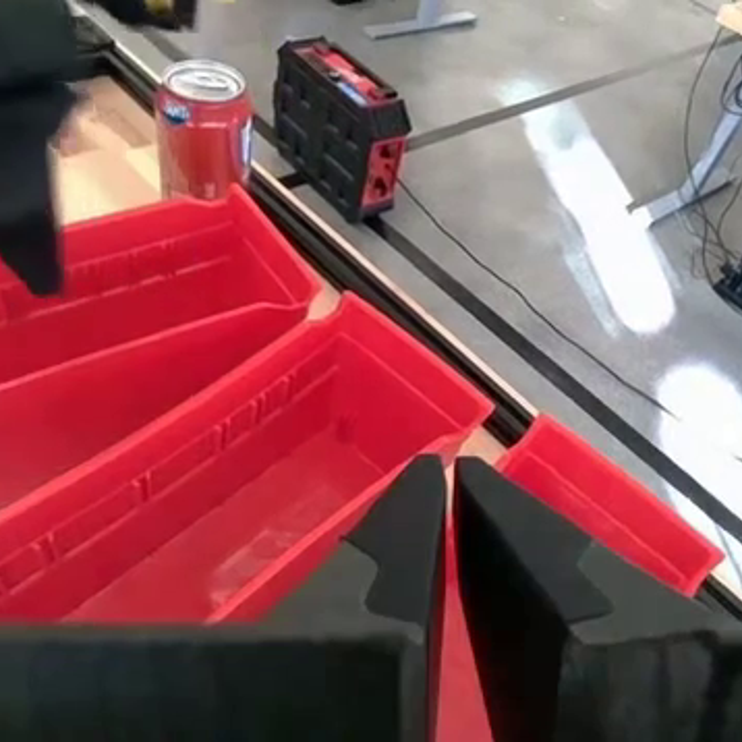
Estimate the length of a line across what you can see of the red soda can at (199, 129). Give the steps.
Physical size: about 6.2 cm
Edges: (158, 129), (251, 129)
Size in pixels = 251 - 158 = 93 px
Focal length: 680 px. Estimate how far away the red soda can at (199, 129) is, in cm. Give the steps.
Depth = focal length * physical size / size in pixels = 680 * 6.2 / 93 = 45.3 cm
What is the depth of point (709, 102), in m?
3.336
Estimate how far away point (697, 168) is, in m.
2.551
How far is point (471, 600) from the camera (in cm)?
9.1
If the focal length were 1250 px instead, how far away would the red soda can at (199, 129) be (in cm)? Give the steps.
Depth = focal length * physical size / size in pixels = 1250 * 6.2 / 93 = 83.3 cm
